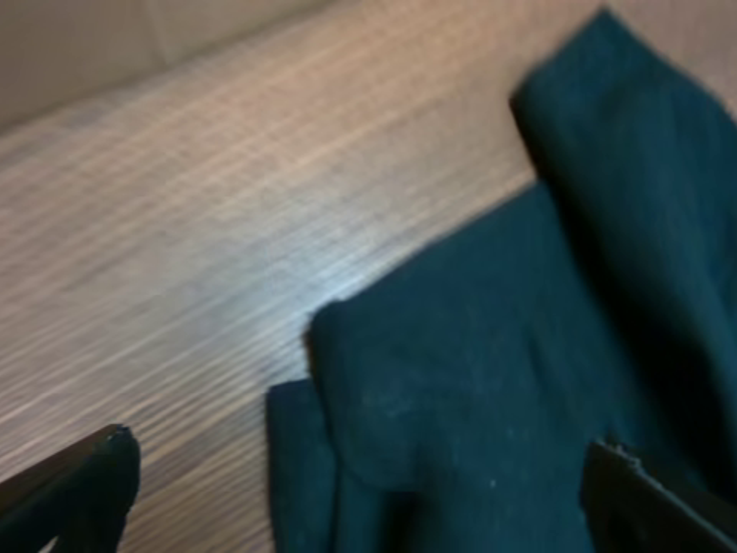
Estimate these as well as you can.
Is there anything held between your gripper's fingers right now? Nothing appears to be held
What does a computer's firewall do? Filters network traffic
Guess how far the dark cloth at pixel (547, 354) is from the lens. 232mm
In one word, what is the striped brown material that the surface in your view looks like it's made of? Wood
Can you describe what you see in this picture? A dark blue-green piece of cloth lies folded and rumpled on a wood-grain surface, with two dark gripper fingertips showing at the bottom of the view.
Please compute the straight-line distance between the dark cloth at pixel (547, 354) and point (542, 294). 29mm
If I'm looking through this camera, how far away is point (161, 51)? 235mm
